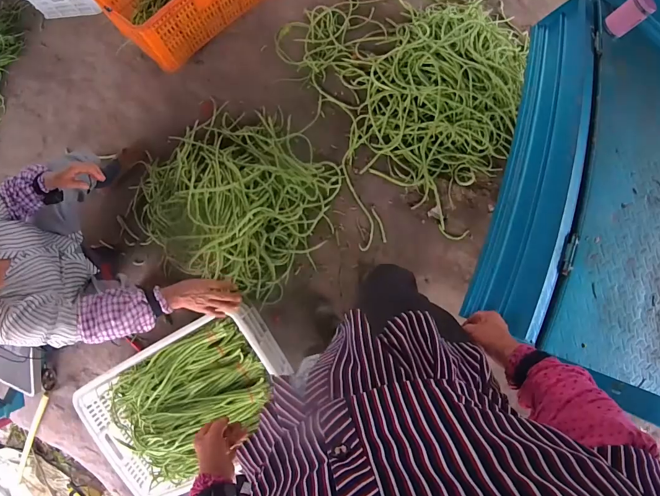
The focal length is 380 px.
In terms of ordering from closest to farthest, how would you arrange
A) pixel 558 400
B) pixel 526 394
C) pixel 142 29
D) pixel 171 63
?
pixel 558 400, pixel 526 394, pixel 142 29, pixel 171 63

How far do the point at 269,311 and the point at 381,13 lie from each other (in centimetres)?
117.7

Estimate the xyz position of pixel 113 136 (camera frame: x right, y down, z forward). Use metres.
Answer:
(-0.803, -0.435, 1.229)

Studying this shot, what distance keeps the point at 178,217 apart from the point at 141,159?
32.0 centimetres

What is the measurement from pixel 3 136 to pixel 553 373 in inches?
81.10

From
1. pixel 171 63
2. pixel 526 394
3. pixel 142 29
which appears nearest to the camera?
pixel 526 394

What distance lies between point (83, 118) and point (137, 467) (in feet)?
4.376

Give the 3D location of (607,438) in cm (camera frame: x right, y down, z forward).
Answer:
(24.6, 15.7, 23.4)

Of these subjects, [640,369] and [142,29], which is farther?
[142,29]

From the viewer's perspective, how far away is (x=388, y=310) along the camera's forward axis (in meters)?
0.702

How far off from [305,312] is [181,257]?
434 mm

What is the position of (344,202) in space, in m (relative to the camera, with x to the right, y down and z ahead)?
(0.049, -0.149, 1.266)

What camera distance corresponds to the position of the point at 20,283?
0.693 metres

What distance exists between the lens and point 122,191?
1.223 m

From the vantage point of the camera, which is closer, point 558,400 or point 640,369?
point 558,400

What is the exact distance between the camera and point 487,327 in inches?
21.05

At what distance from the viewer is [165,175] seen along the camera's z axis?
1.150m

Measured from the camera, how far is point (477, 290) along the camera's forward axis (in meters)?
0.941

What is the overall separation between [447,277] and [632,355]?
692 millimetres

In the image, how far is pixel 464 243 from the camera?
127.0 cm

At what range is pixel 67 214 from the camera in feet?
3.139

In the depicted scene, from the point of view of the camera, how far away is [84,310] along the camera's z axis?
0.737 metres
